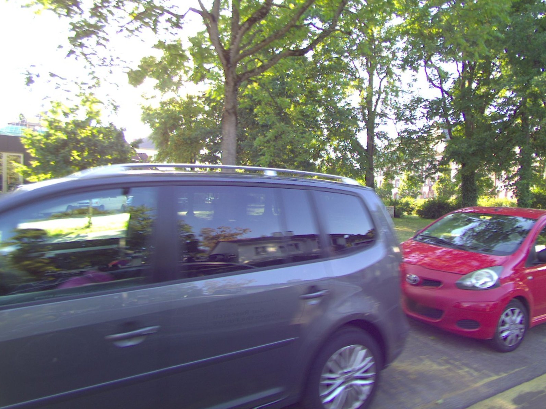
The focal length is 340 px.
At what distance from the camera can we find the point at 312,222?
2.17 meters

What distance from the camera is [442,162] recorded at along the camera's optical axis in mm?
15265

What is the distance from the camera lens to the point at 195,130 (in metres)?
21.2

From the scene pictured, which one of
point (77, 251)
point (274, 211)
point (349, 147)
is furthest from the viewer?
point (349, 147)

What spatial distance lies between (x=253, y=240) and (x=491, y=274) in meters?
2.74

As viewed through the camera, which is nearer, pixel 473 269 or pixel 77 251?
pixel 77 251

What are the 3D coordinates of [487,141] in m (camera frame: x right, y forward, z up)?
(9.31, 14.69, 2.61)

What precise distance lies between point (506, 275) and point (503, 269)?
0.08 meters

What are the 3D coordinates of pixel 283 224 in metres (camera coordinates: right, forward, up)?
(0.07, 2.05, -0.12)

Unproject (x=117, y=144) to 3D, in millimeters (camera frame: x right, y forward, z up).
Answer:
(-7176, 15484, 2678)

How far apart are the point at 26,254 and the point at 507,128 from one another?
66.4 feet

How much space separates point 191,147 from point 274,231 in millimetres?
22911

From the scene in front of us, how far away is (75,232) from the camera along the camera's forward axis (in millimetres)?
1570

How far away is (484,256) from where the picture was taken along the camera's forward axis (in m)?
3.73

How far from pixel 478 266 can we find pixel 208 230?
287 centimetres

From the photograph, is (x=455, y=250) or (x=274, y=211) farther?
(x=455, y=250)

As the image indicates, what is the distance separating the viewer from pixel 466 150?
47.3ft

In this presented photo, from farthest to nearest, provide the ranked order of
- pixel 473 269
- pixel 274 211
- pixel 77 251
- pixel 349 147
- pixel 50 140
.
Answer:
pixel 349 147 > pixel 50 140 > pixel 473 269 > pixel 77 251 > pixel 274 211

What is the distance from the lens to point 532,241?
12.3 ft

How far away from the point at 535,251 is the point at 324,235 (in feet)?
10.0

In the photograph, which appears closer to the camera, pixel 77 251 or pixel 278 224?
pixel 278 224

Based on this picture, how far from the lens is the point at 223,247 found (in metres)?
2.87

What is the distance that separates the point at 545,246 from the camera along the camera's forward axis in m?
3.74
